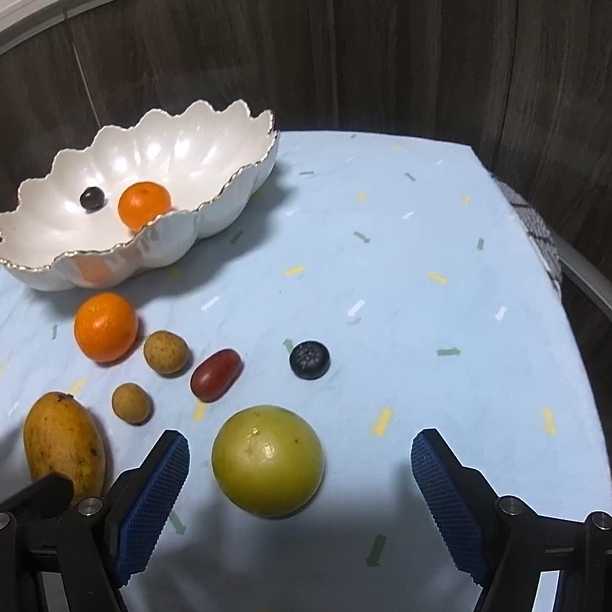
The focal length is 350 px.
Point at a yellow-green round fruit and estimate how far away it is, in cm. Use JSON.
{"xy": [267, 459], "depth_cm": 12.4}
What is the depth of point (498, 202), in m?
0.261
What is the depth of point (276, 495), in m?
0.124
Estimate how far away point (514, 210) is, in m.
0.252
